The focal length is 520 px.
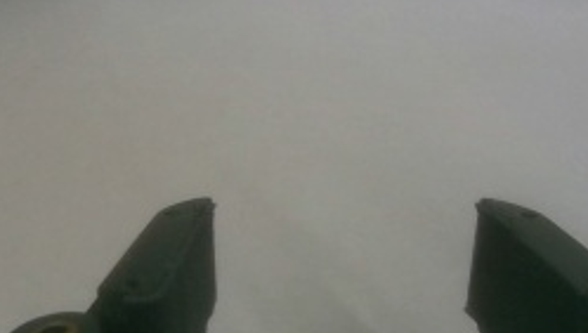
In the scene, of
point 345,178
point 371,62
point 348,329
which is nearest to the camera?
point 348,329

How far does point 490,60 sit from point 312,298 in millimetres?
146

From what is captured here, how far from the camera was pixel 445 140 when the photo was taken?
8.17 inches

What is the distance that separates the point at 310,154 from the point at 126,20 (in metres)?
0.128

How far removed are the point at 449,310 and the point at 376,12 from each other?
16.2cm

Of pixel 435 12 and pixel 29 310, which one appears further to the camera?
pixel 435 12

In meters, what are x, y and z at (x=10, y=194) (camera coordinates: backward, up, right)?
(-0.193, -0.011, -0.107)

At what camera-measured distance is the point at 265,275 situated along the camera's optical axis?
0.555ft

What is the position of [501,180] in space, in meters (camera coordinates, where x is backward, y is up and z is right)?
(-0.194, -0.006, 0.079)

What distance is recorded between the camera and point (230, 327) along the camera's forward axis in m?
0.158

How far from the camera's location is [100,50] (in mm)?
246

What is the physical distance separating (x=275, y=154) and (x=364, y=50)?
76 millimetres

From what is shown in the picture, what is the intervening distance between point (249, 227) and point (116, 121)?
0.078 m

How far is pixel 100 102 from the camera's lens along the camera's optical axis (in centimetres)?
22.2

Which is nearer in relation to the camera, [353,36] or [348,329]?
[348,329]

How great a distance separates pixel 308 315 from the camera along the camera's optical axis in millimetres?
159

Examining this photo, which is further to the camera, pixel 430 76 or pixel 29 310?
pixel 430 76

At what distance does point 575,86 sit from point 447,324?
135 mm

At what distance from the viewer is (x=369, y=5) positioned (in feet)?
0.878

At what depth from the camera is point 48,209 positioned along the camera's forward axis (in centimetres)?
18.9

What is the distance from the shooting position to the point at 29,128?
0.214 metres

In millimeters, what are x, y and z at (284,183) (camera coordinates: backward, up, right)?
(-194, -7, -4)

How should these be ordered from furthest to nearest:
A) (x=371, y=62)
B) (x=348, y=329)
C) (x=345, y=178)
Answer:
(x=371, y=62) → (x=345, y=178) → (x=348, y=329)
